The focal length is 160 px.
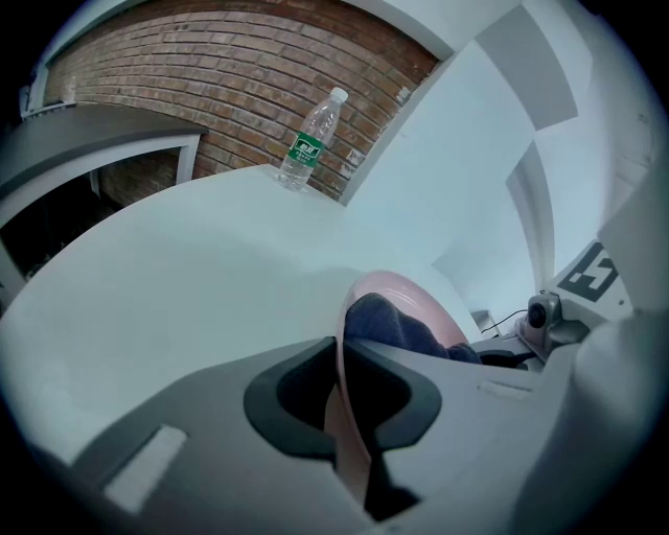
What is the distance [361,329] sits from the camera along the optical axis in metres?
0.110

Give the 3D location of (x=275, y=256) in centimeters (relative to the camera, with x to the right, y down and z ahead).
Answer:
(-6.3, -0.8, 15.7)

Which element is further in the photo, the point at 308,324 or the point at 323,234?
the point at 323,234

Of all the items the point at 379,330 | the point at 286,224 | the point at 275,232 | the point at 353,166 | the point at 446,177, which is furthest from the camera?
the point at 353,166

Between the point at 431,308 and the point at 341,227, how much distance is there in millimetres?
222

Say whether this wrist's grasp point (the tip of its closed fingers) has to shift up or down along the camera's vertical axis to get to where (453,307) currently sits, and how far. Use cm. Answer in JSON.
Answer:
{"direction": "down", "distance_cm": 7.6}

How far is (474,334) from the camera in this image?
0.347 meters

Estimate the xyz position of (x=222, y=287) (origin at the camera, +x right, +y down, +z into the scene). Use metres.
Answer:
(-0.085, 0.018, 0.101)

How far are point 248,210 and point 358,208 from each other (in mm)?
342

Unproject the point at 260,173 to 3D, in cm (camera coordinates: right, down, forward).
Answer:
(-16.5, -19.6, 29.6)

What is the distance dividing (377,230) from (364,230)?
11.0 centimetres

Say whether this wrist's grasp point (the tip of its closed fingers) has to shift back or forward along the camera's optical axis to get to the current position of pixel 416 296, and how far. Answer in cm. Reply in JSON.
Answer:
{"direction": "forward", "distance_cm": 9.8}

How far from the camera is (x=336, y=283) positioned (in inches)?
7.21

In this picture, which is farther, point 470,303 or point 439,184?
point 470,303

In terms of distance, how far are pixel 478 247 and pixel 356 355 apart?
0.748 meters

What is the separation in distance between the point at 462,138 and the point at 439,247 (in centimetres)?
37.8

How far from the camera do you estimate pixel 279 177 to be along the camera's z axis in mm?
303

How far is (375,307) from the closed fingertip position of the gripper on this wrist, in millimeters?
32

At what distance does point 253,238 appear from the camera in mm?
156

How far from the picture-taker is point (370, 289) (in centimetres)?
17.7

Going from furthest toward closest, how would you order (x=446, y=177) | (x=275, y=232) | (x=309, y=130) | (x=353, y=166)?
(x=353, y=166) > (x=446, y=177) > (x=309, y=130) > (x=275, y=232)

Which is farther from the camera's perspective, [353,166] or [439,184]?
[353,166]

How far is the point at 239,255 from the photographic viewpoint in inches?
5.17

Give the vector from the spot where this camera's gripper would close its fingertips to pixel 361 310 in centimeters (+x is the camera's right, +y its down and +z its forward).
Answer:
(1.1, -1.7, 0.9)

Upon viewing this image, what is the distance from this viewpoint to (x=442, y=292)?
430mm

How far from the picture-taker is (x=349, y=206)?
45.5 centimetres
